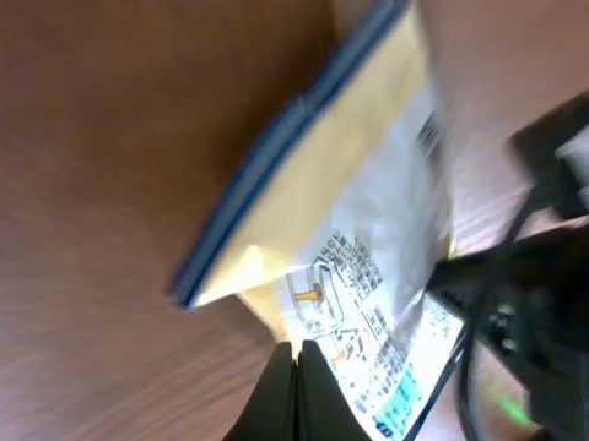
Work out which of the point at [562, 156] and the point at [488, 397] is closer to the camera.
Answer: The point at [562, 156]
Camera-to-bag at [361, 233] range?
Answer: 20.2 cm
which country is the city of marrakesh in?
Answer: morocco
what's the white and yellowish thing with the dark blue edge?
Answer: a printed plastic packet
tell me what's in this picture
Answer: a blurry close-up of a crinkled white and yellowish packet with a blue edge and small print, lying on a brown wooden-looking surface with black gripper parts at the right and bottom.
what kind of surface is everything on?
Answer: a brown wooden-looking surface
